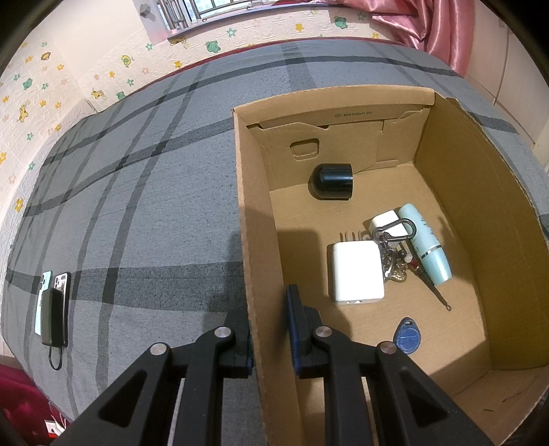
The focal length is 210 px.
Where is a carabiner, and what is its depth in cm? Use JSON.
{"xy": [413, 230], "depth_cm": 16.3}
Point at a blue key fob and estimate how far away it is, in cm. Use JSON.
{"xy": [407, 336], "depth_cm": 14.1}
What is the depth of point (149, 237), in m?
0.256
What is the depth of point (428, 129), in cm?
17.0
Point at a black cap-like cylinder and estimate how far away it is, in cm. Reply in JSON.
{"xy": [332, 181], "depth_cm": 19.8}
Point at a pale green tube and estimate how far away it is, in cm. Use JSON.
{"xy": [425, 244], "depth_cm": 15.6}
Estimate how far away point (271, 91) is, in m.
0.371
